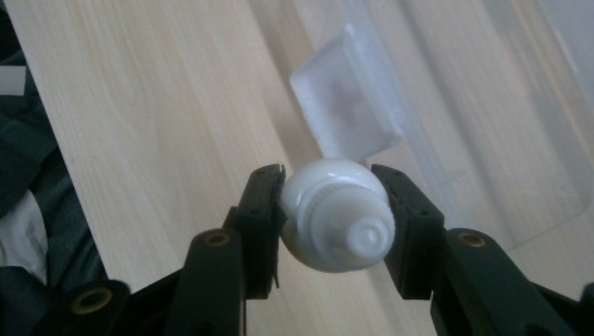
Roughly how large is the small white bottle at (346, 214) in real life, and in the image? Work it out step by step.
True size ~ 2.8 cm
Endpoints: (285, 217), (392, 213)
Apparent size = sqrt((392 - 285)**2 + (217 - 213)**2) = 107 px
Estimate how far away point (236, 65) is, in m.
0.244
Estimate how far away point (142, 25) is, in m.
0.241
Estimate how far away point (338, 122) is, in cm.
18.6
